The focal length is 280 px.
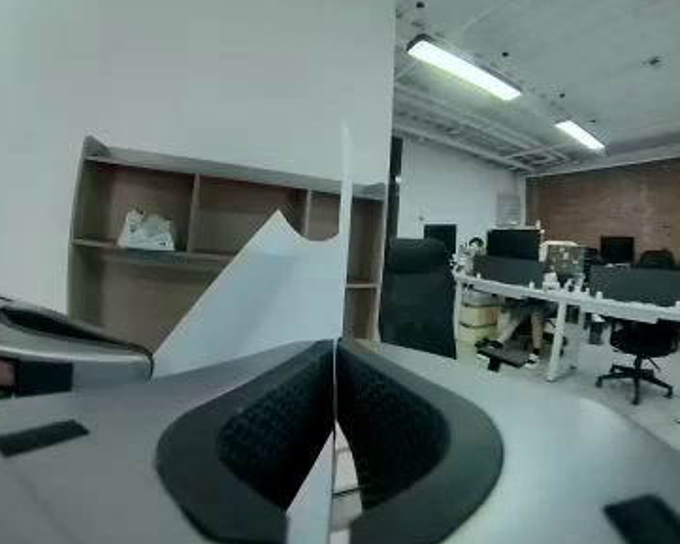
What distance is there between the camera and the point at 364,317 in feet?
3.324

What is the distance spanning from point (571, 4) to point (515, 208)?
150.14 inches

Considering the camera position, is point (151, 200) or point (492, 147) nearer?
point (151, 200)

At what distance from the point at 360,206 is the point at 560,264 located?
2200 mm

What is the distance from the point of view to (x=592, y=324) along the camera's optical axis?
2.547m

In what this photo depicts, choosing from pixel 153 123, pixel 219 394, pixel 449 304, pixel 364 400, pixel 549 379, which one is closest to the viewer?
pixel 219 394

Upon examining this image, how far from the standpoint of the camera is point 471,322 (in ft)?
10.258

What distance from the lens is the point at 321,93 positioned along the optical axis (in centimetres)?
84.4

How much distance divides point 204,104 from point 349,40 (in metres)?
0.609

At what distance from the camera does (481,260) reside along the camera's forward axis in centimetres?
280.4

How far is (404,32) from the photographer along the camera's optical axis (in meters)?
1.758

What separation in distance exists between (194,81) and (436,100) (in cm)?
292.8

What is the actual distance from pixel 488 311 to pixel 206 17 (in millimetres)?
3520

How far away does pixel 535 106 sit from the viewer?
2.431 meters

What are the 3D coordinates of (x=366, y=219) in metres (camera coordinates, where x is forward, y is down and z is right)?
(0.981, -0.183, 0.093)

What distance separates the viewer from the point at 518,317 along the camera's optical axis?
8.726 feet

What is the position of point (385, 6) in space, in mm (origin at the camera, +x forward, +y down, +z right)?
(873, -1126, 205)

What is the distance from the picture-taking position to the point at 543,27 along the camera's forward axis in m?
1.396

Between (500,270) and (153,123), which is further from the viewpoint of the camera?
(500,270)

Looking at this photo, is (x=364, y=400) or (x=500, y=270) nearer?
(x=364, y=400)

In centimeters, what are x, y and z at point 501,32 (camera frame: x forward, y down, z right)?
(158.4, -186.1, 136.1)

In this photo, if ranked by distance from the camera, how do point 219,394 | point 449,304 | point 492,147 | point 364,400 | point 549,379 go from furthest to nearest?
point 492,147, point 549,379, point 449,304, point 364,400, point 219,394

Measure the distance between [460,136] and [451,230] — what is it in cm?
165.4
